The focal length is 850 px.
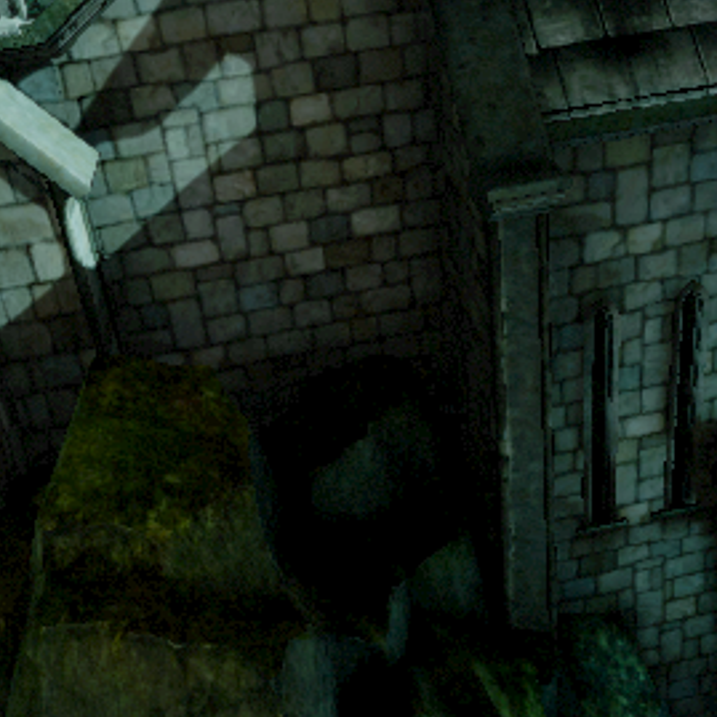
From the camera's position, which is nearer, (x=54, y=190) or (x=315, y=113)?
(x=54, y=190)

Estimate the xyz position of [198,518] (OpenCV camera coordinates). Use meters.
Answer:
(-1.21, 1.13, 6.86)

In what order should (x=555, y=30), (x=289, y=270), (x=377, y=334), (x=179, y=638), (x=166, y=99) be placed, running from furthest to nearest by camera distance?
(x=377, y=334) > (x=289, y=270) > (x=166, y=99) > (x=555, y=30) > (x=179, y=638)

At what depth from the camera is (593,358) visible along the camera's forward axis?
908 cm

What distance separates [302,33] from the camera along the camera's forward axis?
7498mm

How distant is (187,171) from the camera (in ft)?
26.7

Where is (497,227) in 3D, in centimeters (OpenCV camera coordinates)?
(119, -115, 724)

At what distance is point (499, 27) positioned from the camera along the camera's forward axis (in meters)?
7.08

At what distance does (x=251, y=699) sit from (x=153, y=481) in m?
1.68

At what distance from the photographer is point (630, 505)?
10.4 metres

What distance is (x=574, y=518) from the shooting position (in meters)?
10.4

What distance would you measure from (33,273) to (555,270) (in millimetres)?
4912

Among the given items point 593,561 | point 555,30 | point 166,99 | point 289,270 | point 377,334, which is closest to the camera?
point 555,30

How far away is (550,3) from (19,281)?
541 cm

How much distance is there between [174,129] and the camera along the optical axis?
309 inches

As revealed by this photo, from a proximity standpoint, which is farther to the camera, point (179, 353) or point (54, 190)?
point (179, 353)

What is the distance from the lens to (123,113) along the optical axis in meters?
7.68

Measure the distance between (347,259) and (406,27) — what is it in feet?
8.33

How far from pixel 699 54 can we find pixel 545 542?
524cm

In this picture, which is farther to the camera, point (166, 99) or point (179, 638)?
point (166, 99)

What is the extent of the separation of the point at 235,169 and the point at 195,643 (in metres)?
4.18

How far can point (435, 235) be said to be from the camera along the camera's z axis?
9.03 meters

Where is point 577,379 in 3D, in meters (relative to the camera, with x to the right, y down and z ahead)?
(2.28, 0.14, 9.17)
